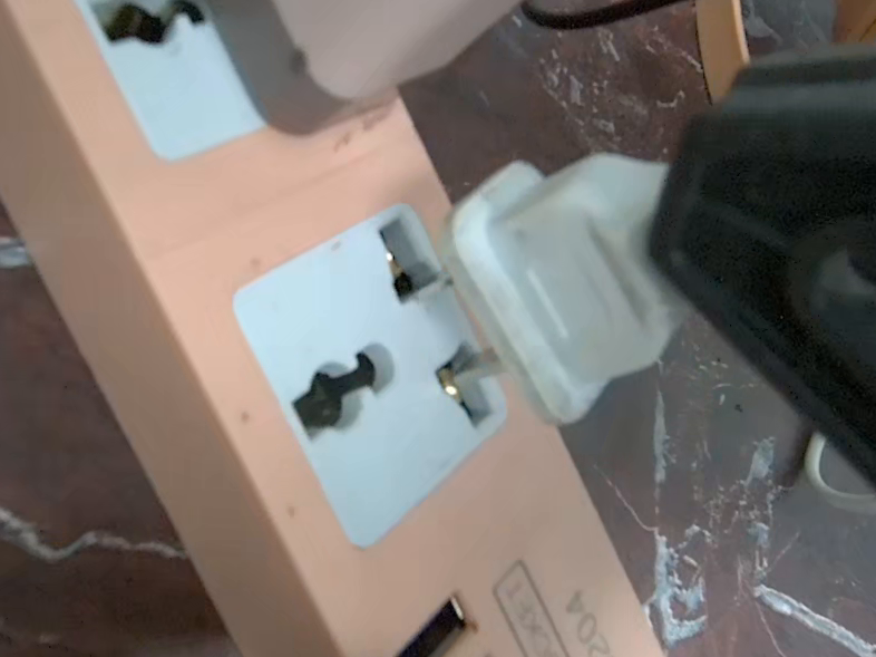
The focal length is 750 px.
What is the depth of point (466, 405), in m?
0.107
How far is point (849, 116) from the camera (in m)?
0.056
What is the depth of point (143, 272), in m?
0.084
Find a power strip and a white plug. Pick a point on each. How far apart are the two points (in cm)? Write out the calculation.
Power strip: pixel (381, 511), depth ≈ 9.5 cm
White plug: pixel (574, 306), depth ≈ 8.4 cm
Difference across the image ≈ 3.2 cm
Depth difference = 9.5 − 8.4 = 1.1 cm
Distance = √(difference across the image² + depth difference²) = √(3.2² + 1.1²) = 3.4 cm
